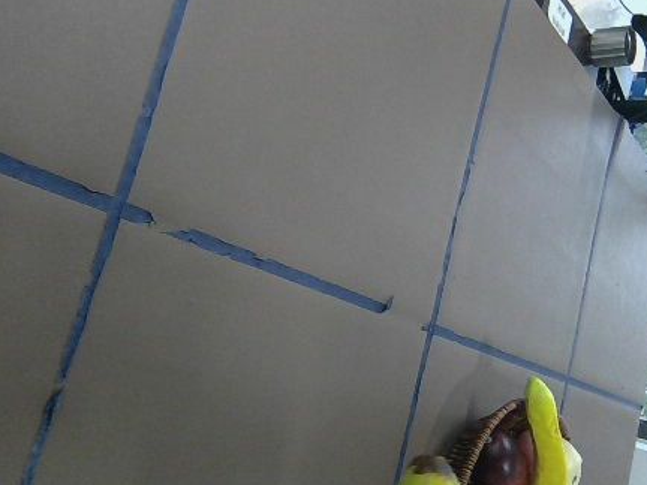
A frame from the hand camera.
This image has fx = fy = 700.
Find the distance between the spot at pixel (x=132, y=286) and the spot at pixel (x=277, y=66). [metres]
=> 0.192 metres
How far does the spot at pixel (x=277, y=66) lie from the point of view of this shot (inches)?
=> 19.5 inches
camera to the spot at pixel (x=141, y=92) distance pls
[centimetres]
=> 40.7 centimetres
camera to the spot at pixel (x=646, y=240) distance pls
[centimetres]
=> 124.9 centimetres
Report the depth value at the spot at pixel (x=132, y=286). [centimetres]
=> 41.7 centimetres
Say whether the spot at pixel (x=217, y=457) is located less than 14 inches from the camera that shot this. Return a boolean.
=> False
